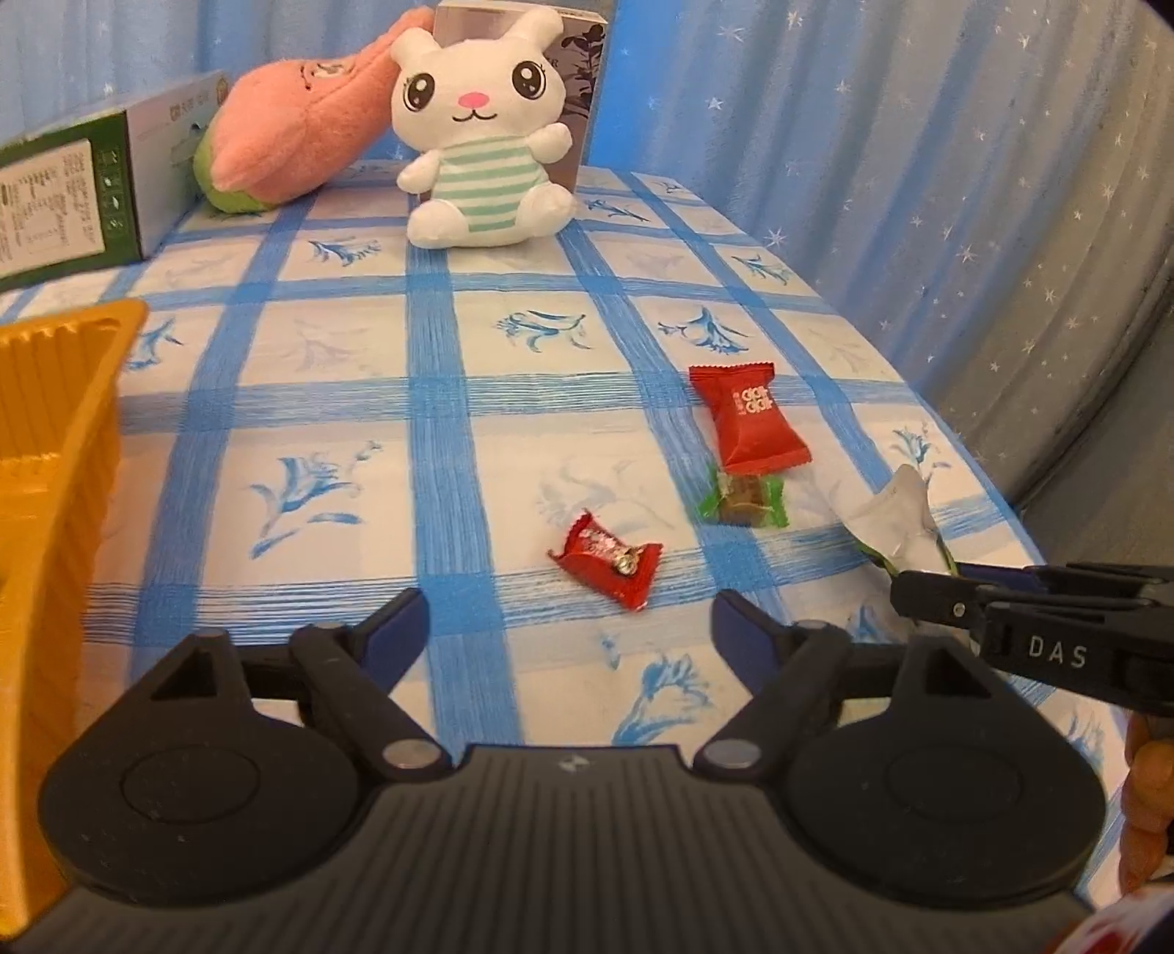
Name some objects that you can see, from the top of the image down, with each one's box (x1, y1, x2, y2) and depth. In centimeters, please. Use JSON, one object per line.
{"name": "white plush bunny", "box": [390, 6, 575, 248], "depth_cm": 30.8}
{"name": "pink plush toy", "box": [194, 8, 433, 213], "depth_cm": 31.8}
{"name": "red candy", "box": [689, 363, 812, 476], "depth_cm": 26.0}
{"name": "green wrapped candy", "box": [699, 468, 789, 528], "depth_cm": 23.6}
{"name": "red candy", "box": [548, 511, 663, 611], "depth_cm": 19.7}

